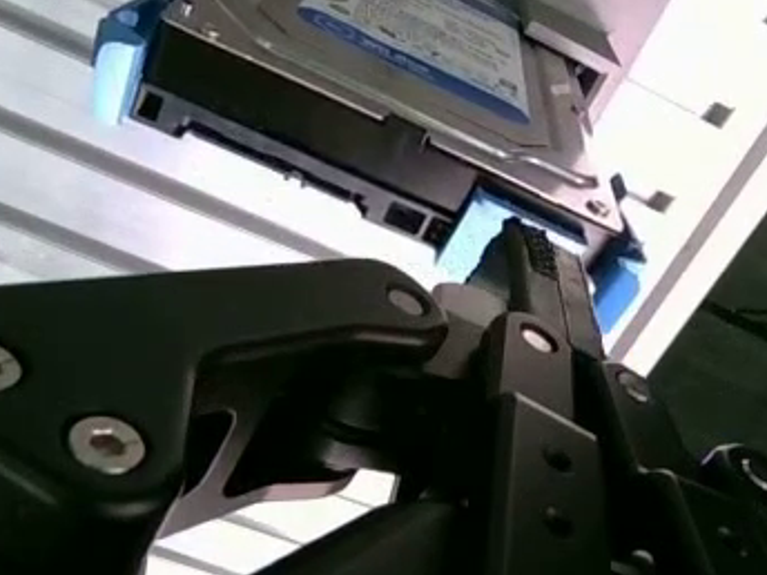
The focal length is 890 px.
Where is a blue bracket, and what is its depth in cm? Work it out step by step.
Location: (123, 32)
Edge pixels: (98, 25), (149, 47)
Apparent span = √((149 - 98)² + (47 - 25)²) = 56 px
Real span ≈ 1.0 cm
Distance from the camera = focal length · real span / apparent span = 890 · 1.0 / 56 = 15.9 cm
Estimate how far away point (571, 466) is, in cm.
9.5
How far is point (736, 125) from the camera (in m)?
0.333
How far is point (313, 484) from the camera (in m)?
0.108
